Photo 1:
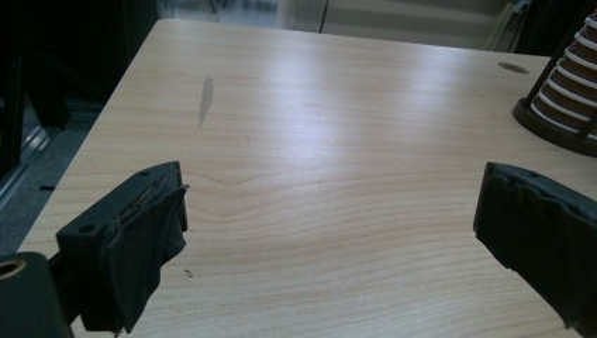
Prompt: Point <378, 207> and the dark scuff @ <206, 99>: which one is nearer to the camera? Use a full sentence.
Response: Weighing point <378, 207> against the dark scuff @ <206, 99> for camera distance, the nearer is point <378, 207>.

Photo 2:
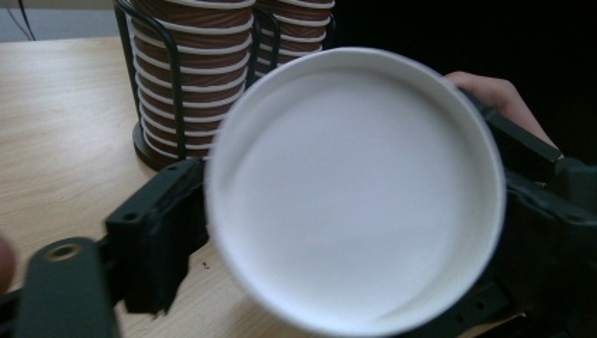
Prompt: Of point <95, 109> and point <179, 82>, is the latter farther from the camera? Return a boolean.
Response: False

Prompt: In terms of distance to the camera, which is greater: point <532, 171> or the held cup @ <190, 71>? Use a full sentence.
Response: Between the held cup @ <190, 71> and point <532, 171>, the one that lies farther from the camera is the held cup @ <190, 71>.

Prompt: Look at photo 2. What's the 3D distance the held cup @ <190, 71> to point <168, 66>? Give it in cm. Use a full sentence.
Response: Taking depth into account, the held cup @ <190, 71> and point <168, 66> are 1.5cm apart.

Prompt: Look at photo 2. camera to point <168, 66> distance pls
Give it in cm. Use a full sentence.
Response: From where the picture was taken, point <168, 66> is about 21.1cm away.

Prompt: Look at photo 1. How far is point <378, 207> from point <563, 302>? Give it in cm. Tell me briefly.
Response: Point <378, 207> and point <563, 302> sit about 12.4cm from each other.

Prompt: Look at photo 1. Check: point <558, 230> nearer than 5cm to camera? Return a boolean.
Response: False

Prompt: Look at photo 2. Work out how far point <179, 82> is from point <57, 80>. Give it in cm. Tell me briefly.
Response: A string stretched from point <179, 82> to point <57, 80> would measure 22.8cm.

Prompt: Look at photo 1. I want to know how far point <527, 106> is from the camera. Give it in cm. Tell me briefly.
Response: The depth of point <527, 106> is 32.7cm.

